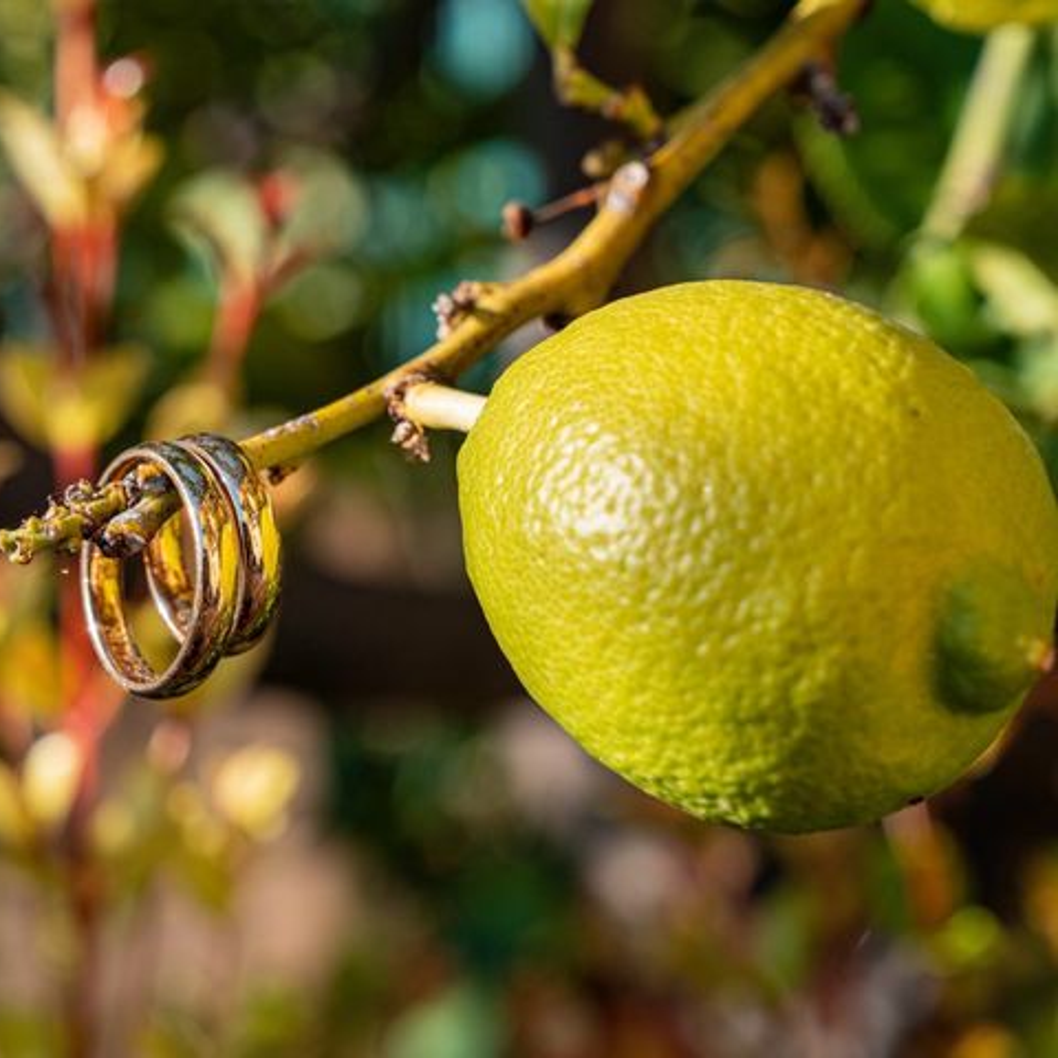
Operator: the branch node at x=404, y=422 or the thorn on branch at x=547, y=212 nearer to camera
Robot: That's the branch node.
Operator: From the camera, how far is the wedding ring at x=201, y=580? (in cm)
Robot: Estimated at 18.9 cm.
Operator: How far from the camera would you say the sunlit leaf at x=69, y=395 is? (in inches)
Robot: Estimated at 13.1 in.
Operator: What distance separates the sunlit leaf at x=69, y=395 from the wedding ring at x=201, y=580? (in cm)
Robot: ~14.7 cm
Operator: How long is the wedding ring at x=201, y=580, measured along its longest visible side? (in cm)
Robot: around 1.9 cm
